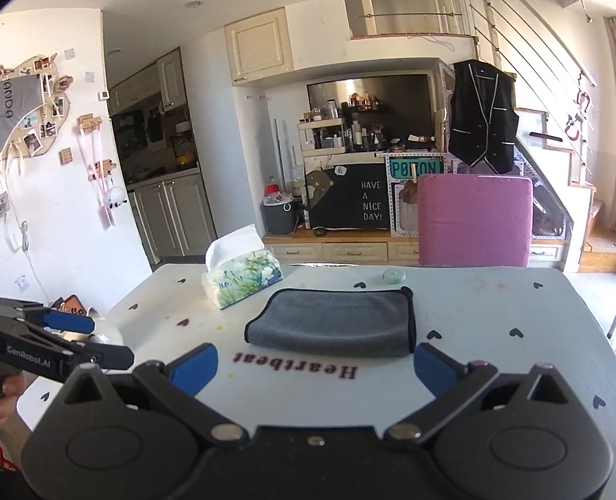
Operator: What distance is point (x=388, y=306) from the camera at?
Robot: about 56.5 centimeters
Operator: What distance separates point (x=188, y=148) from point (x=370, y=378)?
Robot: about 251.6 centimeters
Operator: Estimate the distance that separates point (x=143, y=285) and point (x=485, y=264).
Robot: about 182.9 centimeters
